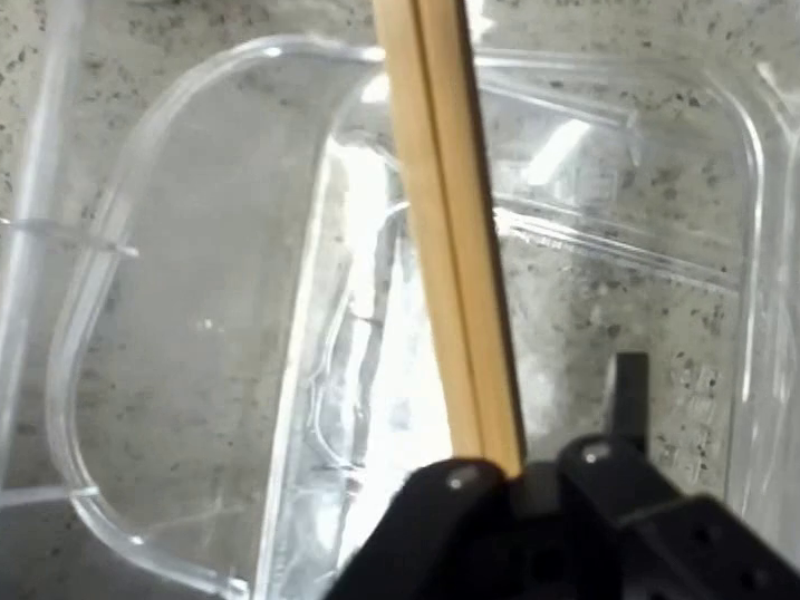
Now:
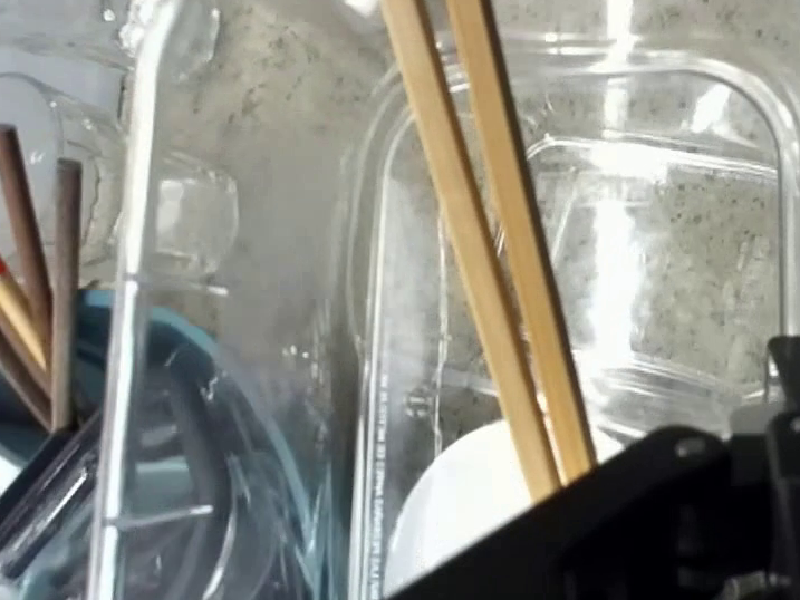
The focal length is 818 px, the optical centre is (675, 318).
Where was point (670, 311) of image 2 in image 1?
hidden
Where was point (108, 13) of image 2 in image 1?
out of view
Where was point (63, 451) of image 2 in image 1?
out of view
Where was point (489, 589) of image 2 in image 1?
on the gripper
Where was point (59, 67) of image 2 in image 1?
out of view
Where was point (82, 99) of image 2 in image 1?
out of view
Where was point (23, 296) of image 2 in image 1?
out of view
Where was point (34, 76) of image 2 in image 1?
out of view
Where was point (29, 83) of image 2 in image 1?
out of view
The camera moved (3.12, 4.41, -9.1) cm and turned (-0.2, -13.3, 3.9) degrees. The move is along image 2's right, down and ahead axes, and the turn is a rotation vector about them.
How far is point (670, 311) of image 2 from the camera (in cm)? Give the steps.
In image 1: hidden, so can't triangulate
Depth by eye ≈ 34.1 cm
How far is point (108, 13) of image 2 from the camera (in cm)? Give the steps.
In image 1: out of view, so can't triangulate
Depth by eye ≈ 42.6 cm
